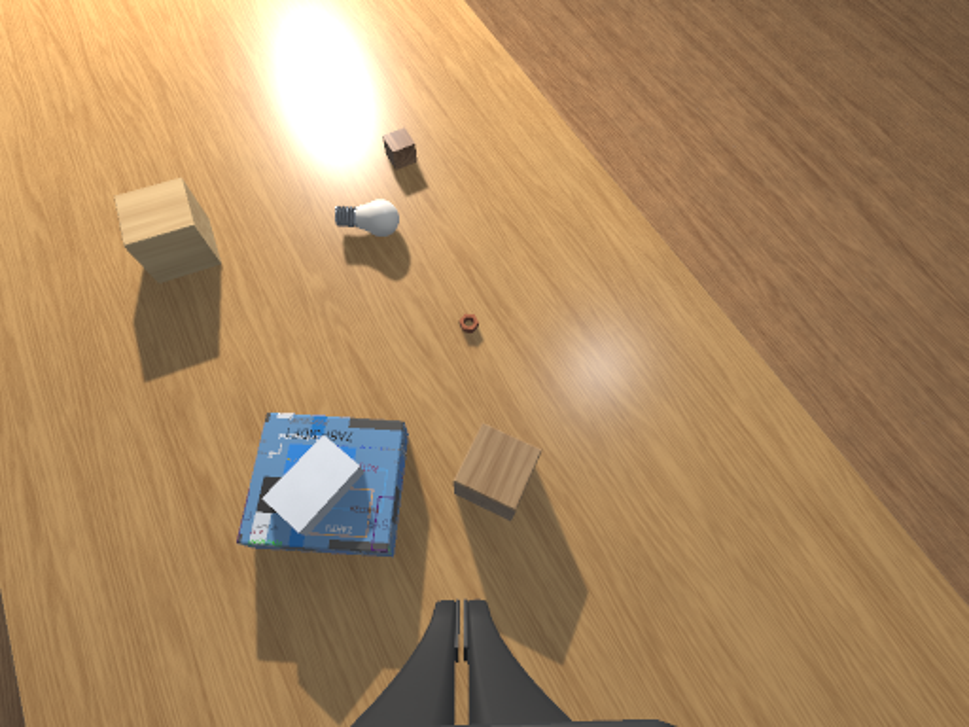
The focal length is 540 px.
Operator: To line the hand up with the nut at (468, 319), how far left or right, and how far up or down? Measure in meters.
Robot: 0.006 meters to the right and 0.004 meters up
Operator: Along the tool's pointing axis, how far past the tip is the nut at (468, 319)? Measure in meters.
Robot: about 0.288 meters
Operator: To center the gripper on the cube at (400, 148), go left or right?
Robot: left
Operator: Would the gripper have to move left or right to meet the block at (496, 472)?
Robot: right
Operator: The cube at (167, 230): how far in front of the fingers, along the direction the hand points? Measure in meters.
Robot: about 0.289 meters
